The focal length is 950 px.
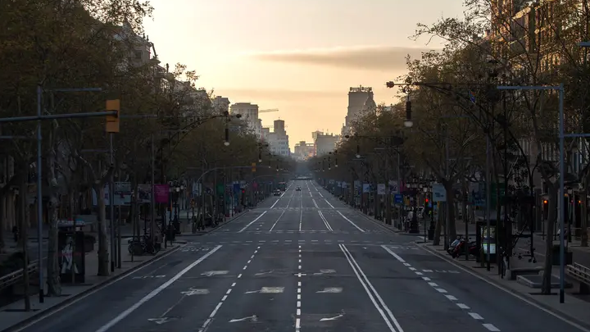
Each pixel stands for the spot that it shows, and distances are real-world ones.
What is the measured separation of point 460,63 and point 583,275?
81.8 ft

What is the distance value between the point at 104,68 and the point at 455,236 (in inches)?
1402

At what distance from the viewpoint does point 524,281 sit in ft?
147

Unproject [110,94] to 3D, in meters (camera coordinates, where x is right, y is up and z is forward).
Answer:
(-9.48, 3.66, 48.99)

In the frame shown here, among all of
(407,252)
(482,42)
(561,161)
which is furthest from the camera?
(407,252)

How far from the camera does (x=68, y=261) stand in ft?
153

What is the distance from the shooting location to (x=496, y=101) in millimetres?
48041

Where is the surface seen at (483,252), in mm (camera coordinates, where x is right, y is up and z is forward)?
(11099, -5104, 55909)

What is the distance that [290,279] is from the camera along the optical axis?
156 feet

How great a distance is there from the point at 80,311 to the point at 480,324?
14.9 meters

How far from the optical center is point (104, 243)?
50.5 metres

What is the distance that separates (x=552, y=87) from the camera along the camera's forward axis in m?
35.4

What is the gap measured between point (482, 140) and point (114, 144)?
3298 cm

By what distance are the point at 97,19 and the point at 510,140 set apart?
28.7 metres

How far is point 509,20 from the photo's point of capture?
140 feet

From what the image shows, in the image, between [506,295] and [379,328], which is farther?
[506,295]

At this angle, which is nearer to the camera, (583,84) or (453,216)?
(583,84)

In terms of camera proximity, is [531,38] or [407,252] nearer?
[531,38]

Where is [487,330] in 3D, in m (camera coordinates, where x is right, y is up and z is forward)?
(6.01, -5.13, 29.63)

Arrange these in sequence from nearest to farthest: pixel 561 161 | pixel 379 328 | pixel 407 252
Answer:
pixel 379 328, pixel 561 161, pixel 407 252

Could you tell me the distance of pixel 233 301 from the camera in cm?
3799

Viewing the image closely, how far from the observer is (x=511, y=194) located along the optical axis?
227ft

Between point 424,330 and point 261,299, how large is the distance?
10393 mm
